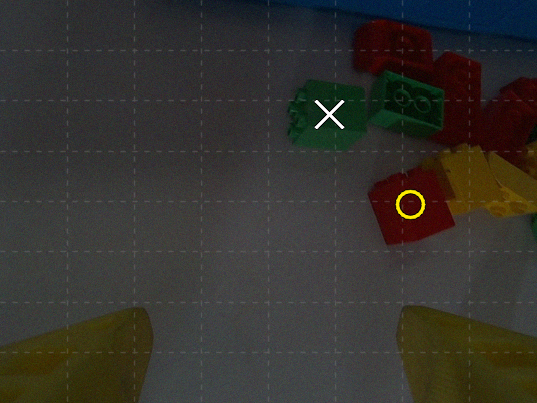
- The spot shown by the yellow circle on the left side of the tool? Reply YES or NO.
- NO
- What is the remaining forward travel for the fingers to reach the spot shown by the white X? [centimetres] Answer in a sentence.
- Along where the gripper points, the separation between its tips and the spot shown by the white X is 13.1 centimeters.
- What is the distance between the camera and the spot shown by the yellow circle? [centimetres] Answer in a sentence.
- The distance between the lens and the spot shown by the yellow circle is 19.8 centimeters.
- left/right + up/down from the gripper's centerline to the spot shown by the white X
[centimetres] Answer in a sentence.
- The gripper is lined up with the spot shown by the white X once it moves 3.4 centimeters to the right and 3.3 centimeters up.
